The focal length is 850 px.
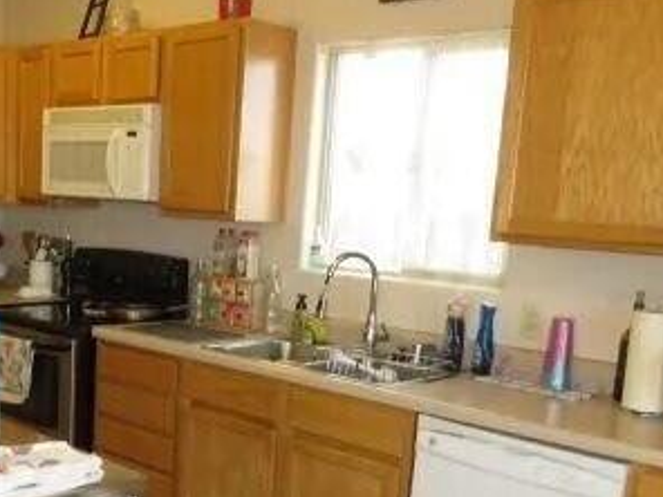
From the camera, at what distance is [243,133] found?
11.1ft

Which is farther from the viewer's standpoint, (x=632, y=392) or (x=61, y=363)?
(x=61, y=363)

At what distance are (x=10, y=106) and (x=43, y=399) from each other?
164 cm

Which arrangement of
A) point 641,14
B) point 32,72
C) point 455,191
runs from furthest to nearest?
point 32,72 → point 455,191 → point 641,14

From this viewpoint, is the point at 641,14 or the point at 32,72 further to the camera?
the point at 32,72

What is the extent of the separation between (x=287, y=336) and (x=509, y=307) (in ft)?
2.96

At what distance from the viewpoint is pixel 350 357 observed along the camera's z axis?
3.11 meters

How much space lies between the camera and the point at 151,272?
402 centimetres

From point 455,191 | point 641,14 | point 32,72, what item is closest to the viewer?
point 641,14

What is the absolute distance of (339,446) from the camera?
2.75m

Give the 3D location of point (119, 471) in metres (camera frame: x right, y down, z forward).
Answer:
(-0.40, 0.43, 1.56)

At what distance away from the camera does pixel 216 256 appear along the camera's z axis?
3.81 metres

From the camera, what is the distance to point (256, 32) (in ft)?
11.2

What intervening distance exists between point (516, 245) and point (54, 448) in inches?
70.6

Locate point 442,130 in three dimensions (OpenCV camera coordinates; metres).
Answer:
(0.39, -0.43, 3.31)

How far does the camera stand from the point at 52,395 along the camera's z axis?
11.4 ft

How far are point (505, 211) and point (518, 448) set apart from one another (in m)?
0.76

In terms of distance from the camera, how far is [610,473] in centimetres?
226

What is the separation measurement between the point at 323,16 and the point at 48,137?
1.41 m

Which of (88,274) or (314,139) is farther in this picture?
(88,274)

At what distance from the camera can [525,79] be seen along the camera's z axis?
2728 millimetres

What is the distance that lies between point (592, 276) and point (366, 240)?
0.91 m

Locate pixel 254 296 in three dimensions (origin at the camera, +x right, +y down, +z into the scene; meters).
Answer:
(-0.33, 0.20, 3.58)
